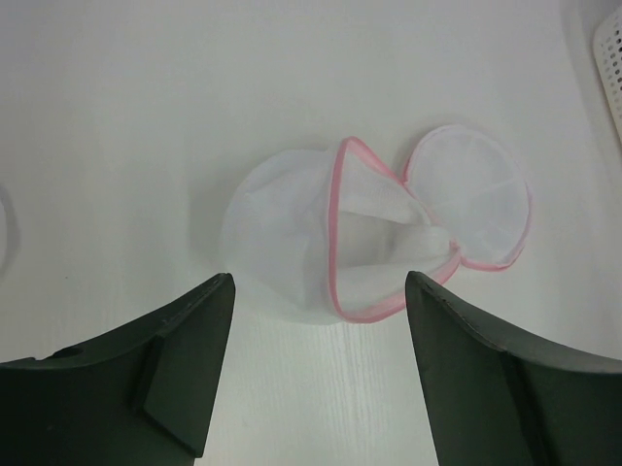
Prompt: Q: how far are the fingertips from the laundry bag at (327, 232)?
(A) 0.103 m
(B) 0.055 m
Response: A

